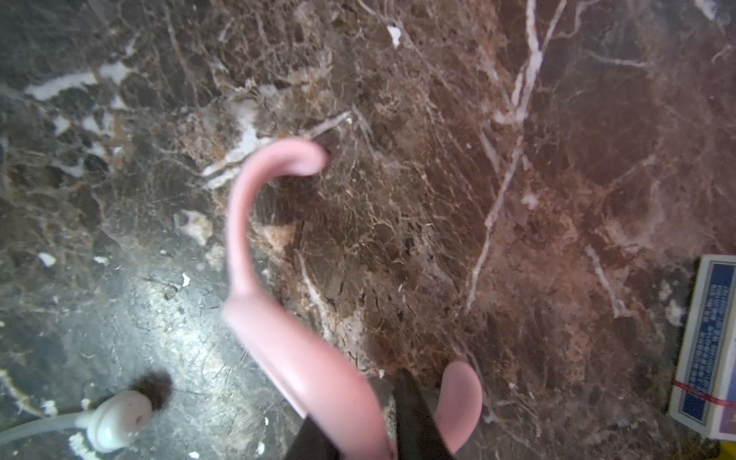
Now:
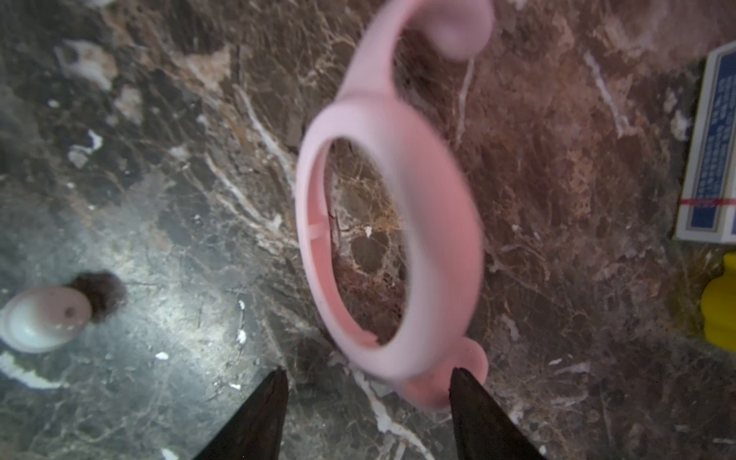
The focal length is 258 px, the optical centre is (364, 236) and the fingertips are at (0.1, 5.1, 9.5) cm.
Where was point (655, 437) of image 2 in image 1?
out of view
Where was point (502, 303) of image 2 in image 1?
[493, 452]
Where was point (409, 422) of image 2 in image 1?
out of view
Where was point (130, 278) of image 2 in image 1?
[185, 387]
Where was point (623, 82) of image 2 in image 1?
[620, 272]
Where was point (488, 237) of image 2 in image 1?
[486, 392]
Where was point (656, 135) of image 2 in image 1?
[651, 319]
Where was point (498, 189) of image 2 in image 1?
[499, 351]
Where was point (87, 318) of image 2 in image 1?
[147, 421]
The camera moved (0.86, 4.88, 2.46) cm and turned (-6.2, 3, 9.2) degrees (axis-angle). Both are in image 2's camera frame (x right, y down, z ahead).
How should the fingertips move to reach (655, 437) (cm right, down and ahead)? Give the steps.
Same point in image 1: out of view, so can't triangulate
Estimated depth ≈ 15.8 cm
Right of the camera ≈ 17.9 cm
Down from the camera ≈ 11.5 cm
Offset = (right, down, depth) - fingertips = (17.9, 11.5, 15.8) - (0.1, 5.1, 9.5) = (17.8, 6.4, 6.3) cm
Between the fingers? no
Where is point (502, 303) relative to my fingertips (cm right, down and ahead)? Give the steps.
Same point in image 1: (493, 452)
Lens distortion: small, but non-square pixels can throw off triangulation
Estimated depth ≈ 12.5 cm
Right of the camera ≈ 6.7 cm
Down from the camera ≈ 3.0 cm
Offset = (right, down, depth) - fingertips = (6.7, 3.0, 12.5) - (0.1, 5.1, 9.5) = (6.6, -2.1, 3.0) cm
Between the fingers? no
